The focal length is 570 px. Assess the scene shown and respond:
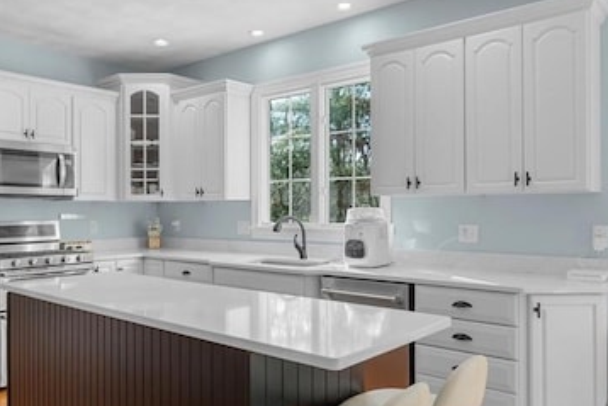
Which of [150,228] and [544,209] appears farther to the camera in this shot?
[150,228]

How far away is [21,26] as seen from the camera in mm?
4142

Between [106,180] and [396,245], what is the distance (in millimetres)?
2533

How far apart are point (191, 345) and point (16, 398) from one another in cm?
140

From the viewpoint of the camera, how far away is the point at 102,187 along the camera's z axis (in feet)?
15.8

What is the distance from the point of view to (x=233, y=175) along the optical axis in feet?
15.4

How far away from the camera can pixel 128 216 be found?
17.5 ft

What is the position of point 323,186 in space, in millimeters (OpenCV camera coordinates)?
(137, -127, 4426)

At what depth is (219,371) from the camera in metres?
1.73

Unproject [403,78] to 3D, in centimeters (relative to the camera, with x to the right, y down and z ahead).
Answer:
(59, -75, 361)

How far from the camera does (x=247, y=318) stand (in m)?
1.88

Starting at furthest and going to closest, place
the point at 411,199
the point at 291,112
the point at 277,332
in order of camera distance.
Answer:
the point at 291,112, the point at 411,199, the point at 277,332

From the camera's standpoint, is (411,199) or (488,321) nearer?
(488,321)

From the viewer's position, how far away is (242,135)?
476 cm

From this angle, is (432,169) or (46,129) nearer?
(432,169)

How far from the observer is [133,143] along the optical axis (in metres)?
4.93

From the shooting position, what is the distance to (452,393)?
5.74 feet

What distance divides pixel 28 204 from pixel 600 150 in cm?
405

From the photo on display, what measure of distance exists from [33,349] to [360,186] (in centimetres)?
252

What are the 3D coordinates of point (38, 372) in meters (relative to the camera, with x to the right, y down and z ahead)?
(-1.22, 0.78, 2.50)

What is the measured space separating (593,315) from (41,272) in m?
3.48

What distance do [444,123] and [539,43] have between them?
2.05 ft

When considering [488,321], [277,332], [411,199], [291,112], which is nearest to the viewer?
[277,332]
